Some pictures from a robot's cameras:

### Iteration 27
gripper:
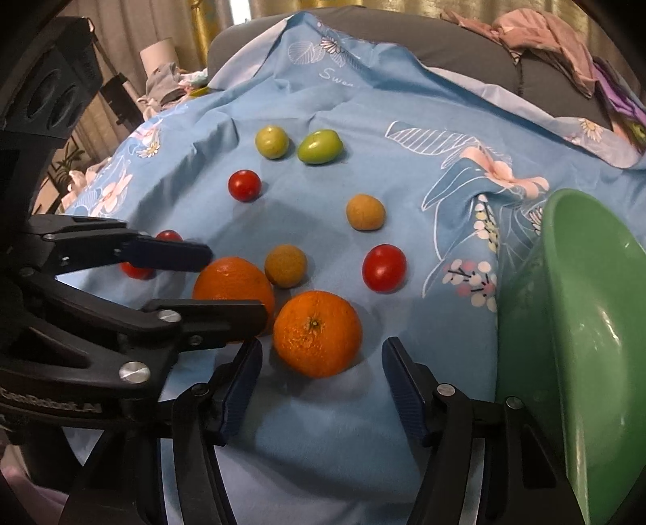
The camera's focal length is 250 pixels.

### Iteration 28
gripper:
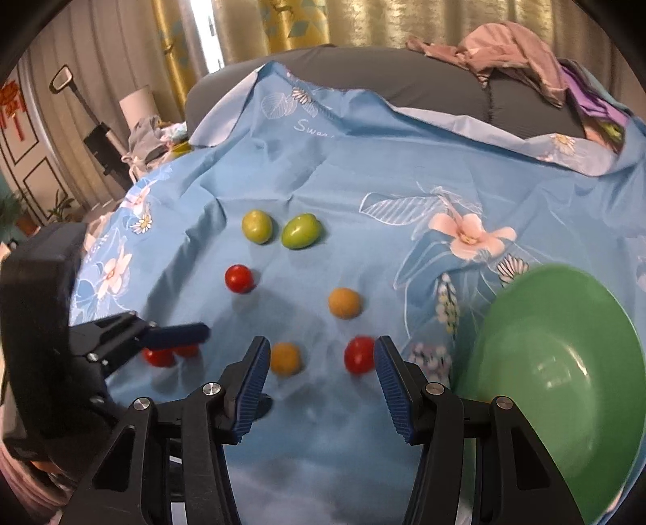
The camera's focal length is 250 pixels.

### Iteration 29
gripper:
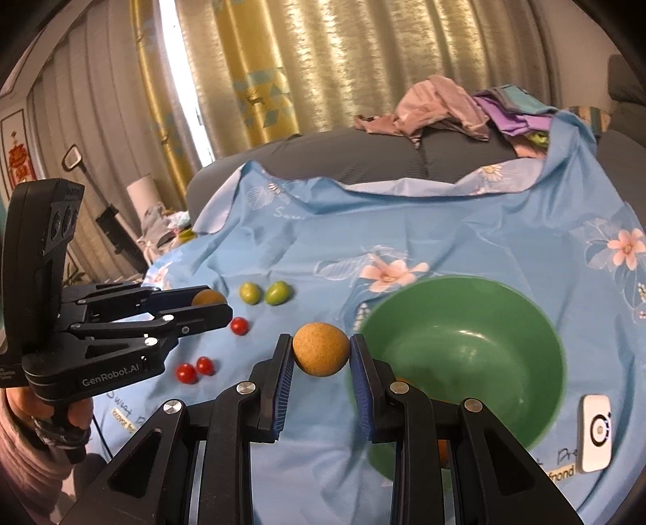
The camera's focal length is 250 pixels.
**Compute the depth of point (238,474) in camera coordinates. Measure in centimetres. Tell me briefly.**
Roughly 4.4 cm.

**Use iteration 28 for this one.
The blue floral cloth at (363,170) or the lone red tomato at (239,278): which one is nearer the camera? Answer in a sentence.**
The lone red tomato sits closer.

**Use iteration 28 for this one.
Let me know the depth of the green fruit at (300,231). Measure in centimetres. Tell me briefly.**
About 25.3 cm.

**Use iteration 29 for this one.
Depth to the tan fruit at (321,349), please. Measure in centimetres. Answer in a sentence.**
It's 10.5 cm away.

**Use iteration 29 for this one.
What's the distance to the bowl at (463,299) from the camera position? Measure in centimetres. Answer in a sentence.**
The camera is 25.0 cm from the bowl at (463,299).

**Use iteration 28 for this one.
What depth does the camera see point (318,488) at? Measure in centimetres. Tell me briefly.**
About 11.2 cm.

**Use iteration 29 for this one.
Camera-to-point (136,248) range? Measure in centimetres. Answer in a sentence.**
I'd say 122.3 cm.

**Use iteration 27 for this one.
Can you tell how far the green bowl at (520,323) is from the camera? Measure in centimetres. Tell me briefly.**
Roughly 7.6 cm.

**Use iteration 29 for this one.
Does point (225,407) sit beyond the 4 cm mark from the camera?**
Yes.

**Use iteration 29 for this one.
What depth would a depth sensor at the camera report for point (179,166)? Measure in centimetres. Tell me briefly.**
About 106.3 cm from the camera.

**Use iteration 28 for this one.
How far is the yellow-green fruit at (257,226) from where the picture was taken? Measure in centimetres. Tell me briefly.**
Roughly 26.5 cm from the viewpoint.

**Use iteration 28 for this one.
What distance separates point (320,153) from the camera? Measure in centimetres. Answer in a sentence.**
Point (320,153) sits about 38.8 cm away.

